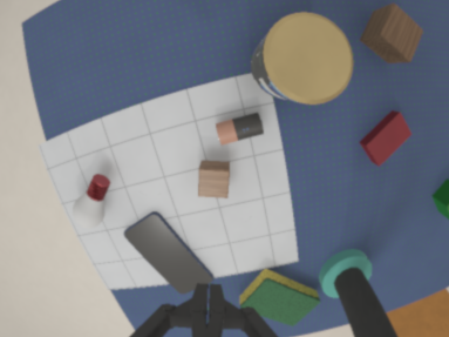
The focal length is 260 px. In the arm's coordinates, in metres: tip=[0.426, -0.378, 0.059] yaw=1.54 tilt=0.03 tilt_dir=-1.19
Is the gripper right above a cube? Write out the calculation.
Cube: at (213, 179)
Going straight down, the gripper lands at: (217, 187)
Error right in the picture ≈ -0.004 m
Error up in the picture ≈ 0.011 m
Picture right, in the arm's axes = (cos(yaw), sin(yaw)) = (cos(1.54), sin(1.54)) = (0.031, 1.000)
Picture up, in the arm's axes = (-sin(yaw), cos(yaw)) = (-1.000, 0.031)
Move = error right * picture right + error up * picture up = -0.004 * (0.031, 1.000) + 0.011 * (-1.000, 0.031) = (-0.011, -0.004) m
Goal = tip + move = (0.426, -0.378) + (-0.011, -0.004) = (0.415, -0.382) m
Distance to move = sqrt((-0.011)^2 + (-0.004)^2) = 0.012 m
Lined up (within 0.02 m)? 0.012 < 0.02, so yes
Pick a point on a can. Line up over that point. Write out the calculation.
Can: at (303, 60)
Going straight down, the gripper lands at: (217, 187)
Error right in the picture ≈ 0.062 m
Error up in the picture ≈ 0.136 m
Picture right, in the arm's axes = (cos(yaw), sin(yaw)) = (cos(1.54), sin(1.54)) = (0.031, 1.000)
Picture up, in the arm's axes = (-sin(yaw), cos(yaw)) = (-1.000, 0.031)
Move = error right * picture right + error up * picture up = 0.062 * (0.031, 1.000) + 0.136 * (-1.000, 0.031) = (-0.134, 0.066) m
Goal = tip + move = (0.426, -0.378) + (-0.134, 0.066) = (0.292, -0.312) m
Distance to move = sqrt((-0.134)^2 + 0.066^2) = 0.149 m
Lined up to begin with (within 0.02 m)? 0.149 >= 0.02, so no
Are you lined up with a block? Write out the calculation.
Block: at (386, 137)
Going straight down, the gripper lands at: (217, 187)
Error right in the picture ≈ 0.211 m
Error up in the picture ≈ 0.073 m
Picture right, in the arm's axes = (cos(yaw), sin(yaw)) = (cos(1.54), sin(1.54)) = (0.031, 1.000)
Picture up, in the arm's axes = (-sin(yaw), cos(yaw)) = (-1.000, 0.031)
Move = error right * picture right + error up * picture up = 0.211 * (0.031, 1.000) + 0.073 * (-1.000, 0.031) = (-0.066, 0.213) m
Goal = tip + move = (0.426, -0.378) + (-0.066, 0.213) = (0.360, -0.165) m
Distance to move = sqrt((-0.066)^2 + 0.213^2) = 0.223 m
Lined up (within 0.02 m)? 0.223 >= 0.02, so no
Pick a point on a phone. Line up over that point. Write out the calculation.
Phone: at (168, 253)
Going straight down, the gripper lands at: (217, 187)
Error right in the picture ≈ -0.068 m
Error up in the picture ≈ -0.115 m
Picture right, in the arm's axes = (cos(yaw), sin(yaw)) = (cos(1.54), sin(1.54)) = (0.031, 1.000)
Picture up, in the arm's axes = (-sin(yaw), cos(yaw)) = (-1.000, 0.031)
Move = error right * picture right + error up * picture up = -0.068 * (0.031, 1.000) + (-0.115) * (-1.000, 0.031) = (0.113, -0.072) m
Goal = tip + move = (0.426, -0.378) + (0.113, -0.072) = (0.539, -0.450) m
Distance to move = sqrt(0.113^2 + (-0.072)^2) = 0.134 m
Lined up to begin with (within 0.02 m)? 0.134 >= 0.02, so no
